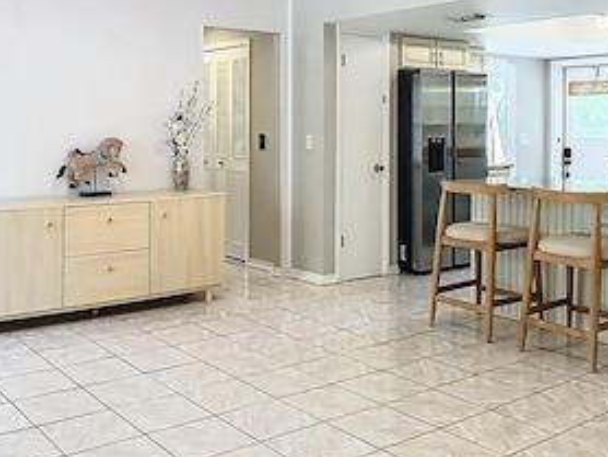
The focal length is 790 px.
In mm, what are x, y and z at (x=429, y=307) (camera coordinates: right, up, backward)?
(850, -518, -5566)

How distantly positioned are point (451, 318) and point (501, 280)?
1.55 feet

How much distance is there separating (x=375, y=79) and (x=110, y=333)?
3.01 m

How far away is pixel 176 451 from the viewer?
319cm

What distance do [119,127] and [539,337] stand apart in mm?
3126

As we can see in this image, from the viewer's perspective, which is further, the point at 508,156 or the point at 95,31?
the point at 508,156

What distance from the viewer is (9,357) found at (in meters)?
4.42

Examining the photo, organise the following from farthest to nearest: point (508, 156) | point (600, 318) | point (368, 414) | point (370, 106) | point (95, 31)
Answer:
point (508, 156) → point (370, 106) → point (95, 31) → point (600, 318) → point (368, 414)

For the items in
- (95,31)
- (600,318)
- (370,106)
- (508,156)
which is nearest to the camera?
(600,318)

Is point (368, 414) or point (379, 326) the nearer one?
point (368, 414)

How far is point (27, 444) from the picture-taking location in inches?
128

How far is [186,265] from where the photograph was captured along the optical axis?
555cm

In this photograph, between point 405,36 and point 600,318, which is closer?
point 600,318

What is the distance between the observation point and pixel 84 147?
5462 mm

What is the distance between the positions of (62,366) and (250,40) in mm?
3480

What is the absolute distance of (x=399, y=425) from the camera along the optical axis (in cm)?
349

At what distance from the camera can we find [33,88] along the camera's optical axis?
17.1ft

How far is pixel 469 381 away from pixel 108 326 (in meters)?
2.29

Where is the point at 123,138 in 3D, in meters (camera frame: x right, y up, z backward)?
(-1.30, 0.65, -5.64)

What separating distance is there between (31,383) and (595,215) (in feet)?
9.69

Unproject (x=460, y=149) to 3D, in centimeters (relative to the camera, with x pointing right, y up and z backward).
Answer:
(134, 69, -689)

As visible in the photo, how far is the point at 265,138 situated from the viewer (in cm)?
671

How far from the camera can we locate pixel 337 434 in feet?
11.1
